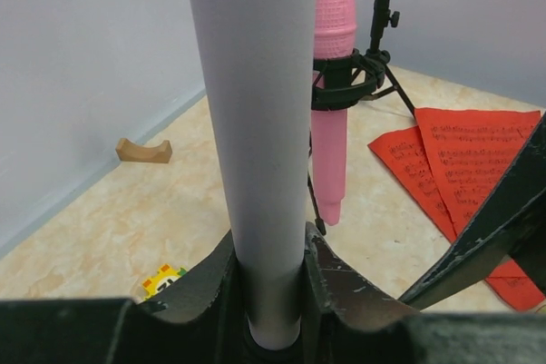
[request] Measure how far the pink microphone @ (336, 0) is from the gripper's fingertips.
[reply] Estimated at 0.217 m.
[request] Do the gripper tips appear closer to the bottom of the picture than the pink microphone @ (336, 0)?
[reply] Yes.
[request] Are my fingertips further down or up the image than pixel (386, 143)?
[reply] In the image, the fingertips appear further down.
